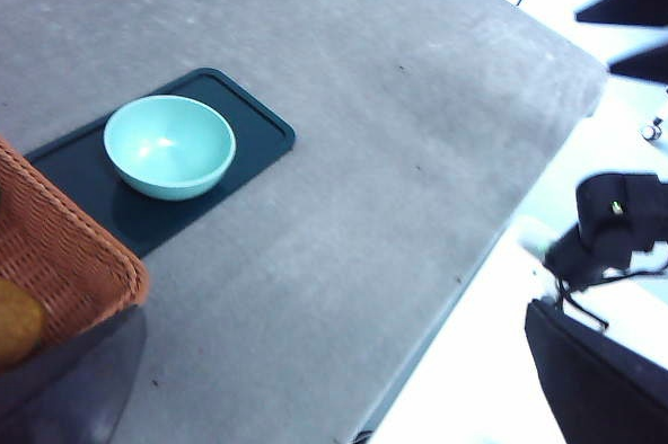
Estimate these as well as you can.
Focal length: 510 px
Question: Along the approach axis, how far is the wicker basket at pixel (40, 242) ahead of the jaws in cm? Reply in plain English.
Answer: Approx. 29.8 centimetres.

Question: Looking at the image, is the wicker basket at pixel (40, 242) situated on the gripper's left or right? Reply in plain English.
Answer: Left, that's it.

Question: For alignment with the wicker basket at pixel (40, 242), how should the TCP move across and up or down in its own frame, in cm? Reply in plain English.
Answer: Go 26.0 centimetres left and 12.6 centimetres down.

